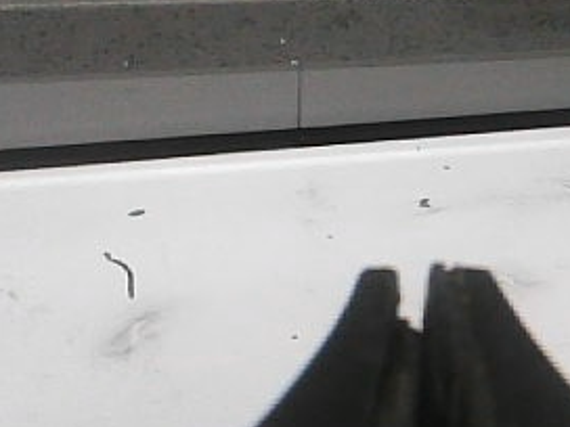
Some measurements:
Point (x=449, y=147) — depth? About 582 mm
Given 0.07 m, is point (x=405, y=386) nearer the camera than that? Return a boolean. False
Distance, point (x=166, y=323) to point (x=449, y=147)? About 199 mm
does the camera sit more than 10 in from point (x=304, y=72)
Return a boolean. True
